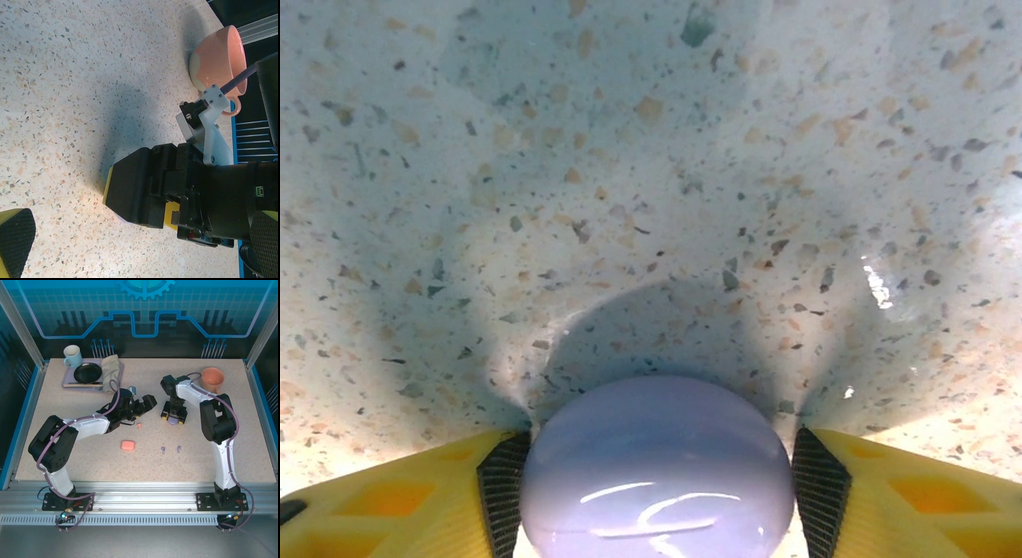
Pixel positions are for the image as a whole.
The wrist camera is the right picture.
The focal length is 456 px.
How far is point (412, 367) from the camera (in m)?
0.08
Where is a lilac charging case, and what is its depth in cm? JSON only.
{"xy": [656, 464], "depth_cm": 7.3}
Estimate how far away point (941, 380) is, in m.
0.09
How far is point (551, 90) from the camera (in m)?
0.06
